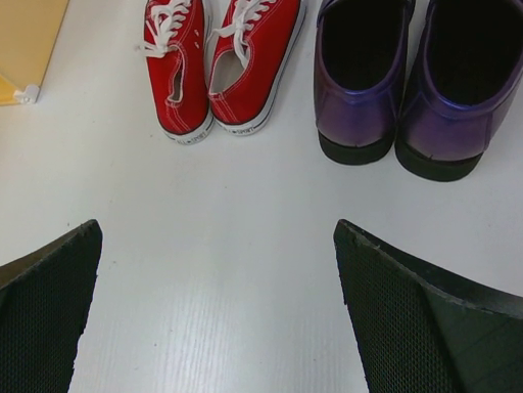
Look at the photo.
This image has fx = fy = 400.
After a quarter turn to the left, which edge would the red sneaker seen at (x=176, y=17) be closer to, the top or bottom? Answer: bottom
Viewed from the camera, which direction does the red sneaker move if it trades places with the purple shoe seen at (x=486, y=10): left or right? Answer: right
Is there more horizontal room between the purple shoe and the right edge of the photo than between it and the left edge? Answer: no
